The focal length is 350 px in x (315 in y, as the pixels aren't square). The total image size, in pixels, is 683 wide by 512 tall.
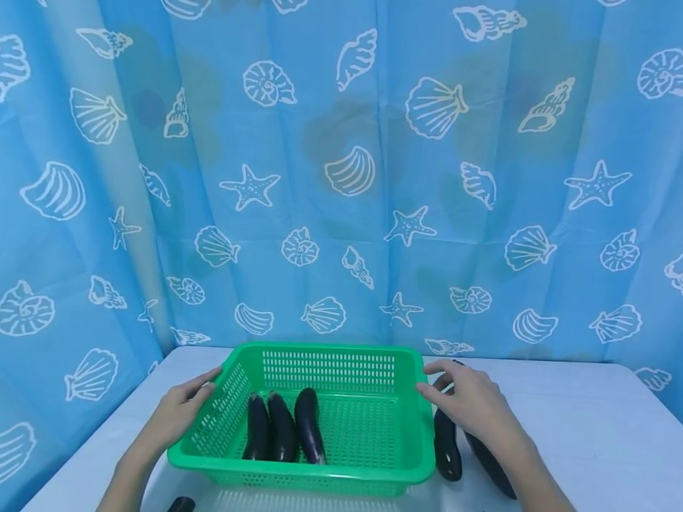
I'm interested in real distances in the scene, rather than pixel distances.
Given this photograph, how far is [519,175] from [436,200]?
5.68 inches

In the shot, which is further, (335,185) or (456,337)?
(456,337)

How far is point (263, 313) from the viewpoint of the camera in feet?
2.536

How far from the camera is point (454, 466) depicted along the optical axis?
0.497m

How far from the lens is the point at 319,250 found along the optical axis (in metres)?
0.707

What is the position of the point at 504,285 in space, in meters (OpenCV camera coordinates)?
(0.319, 0.064, 0.677)

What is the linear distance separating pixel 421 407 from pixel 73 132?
719 mm

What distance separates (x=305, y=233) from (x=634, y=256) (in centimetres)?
62.1

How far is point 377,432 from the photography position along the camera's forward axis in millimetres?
584

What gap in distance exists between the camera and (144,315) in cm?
75.3

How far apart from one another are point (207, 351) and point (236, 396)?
235mm

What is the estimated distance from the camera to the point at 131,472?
0.434 metres

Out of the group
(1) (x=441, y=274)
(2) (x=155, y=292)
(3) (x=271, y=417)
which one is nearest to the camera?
(3) (x=271, y=417)

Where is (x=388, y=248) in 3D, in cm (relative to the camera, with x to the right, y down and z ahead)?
(8.8, -1.7, 66.0)

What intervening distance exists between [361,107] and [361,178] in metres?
0.125

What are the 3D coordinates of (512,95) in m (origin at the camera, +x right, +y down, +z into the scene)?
(0.263, -0.272, 0.531)

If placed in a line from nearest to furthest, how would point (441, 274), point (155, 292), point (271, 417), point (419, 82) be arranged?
point (419, 82) → point (271, 417) → point (441, 274) → point (155, 292)

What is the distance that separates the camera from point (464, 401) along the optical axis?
403 millimetres

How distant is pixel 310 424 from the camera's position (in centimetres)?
57.6

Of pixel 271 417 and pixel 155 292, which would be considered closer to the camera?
pixel 271 417

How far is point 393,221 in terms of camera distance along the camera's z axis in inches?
25.36

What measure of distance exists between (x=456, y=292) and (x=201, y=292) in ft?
1.760

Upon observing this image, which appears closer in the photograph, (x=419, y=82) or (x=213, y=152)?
(x=419, y=82)
